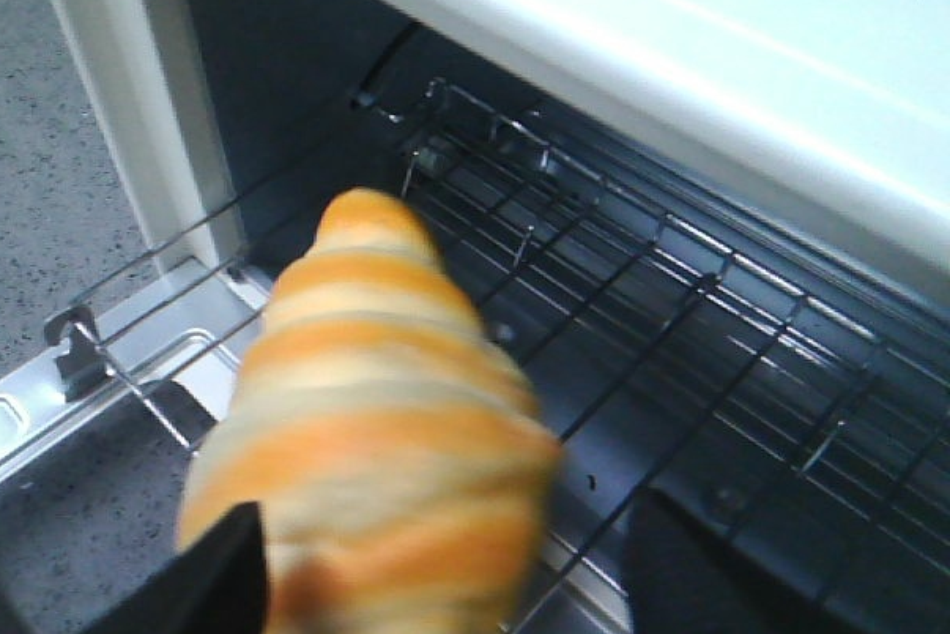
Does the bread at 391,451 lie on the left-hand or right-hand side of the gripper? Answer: left
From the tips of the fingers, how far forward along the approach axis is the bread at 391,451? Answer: 34 millimeters
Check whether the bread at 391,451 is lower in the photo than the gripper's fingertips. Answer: no
